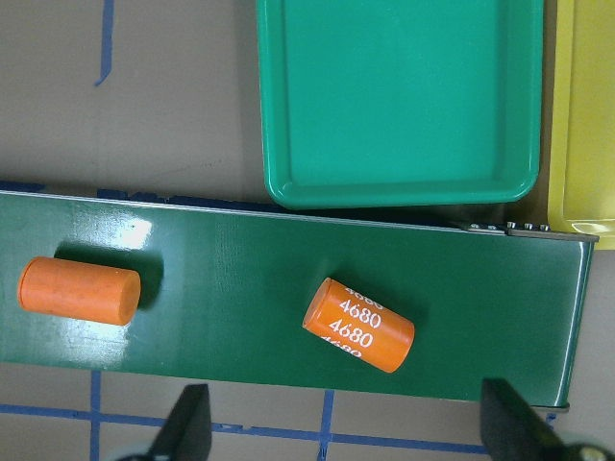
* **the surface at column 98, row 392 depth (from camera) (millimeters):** 472
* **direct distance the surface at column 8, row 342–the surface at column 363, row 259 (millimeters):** 323
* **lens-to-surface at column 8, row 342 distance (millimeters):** 395
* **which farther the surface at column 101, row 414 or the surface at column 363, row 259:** surface at column 101, row 414
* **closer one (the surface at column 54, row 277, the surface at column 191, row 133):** surface at column 54, row 277
